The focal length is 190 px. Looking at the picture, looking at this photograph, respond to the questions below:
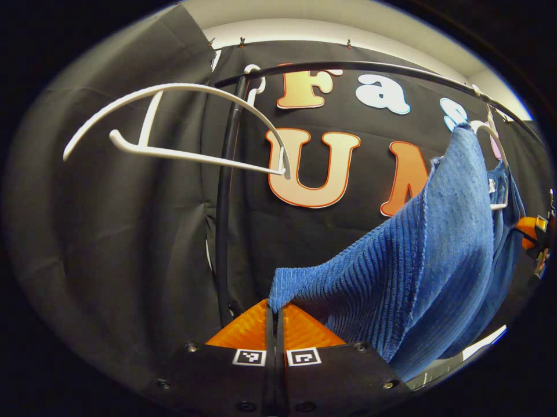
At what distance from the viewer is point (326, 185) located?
0.606 meters

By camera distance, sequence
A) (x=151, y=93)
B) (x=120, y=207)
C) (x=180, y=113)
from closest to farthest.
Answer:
(x=151, y=93) < (x=120, y=207) < (x=180, y=113)

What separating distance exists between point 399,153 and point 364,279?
59.4cm

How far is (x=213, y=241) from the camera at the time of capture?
0.666 m

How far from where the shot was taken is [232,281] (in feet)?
2.696

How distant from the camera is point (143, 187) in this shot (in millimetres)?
397

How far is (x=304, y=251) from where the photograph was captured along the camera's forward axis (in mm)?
699

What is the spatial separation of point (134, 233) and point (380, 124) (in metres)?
0.841

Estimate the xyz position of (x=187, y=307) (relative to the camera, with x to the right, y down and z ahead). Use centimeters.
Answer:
(-33.6, 41.8, 53.5)

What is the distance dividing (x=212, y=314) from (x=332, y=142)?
919mm

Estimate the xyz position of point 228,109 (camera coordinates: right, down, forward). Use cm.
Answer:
(-20.4, -46.8, 64.7)

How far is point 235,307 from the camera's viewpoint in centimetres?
83.6

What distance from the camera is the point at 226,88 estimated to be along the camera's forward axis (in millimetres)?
631

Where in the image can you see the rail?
(370, 66)

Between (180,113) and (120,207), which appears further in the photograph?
(180,113)

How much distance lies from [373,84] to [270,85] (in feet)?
1.381

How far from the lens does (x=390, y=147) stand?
1.670 feet

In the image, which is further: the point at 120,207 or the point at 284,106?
the point at 284,106
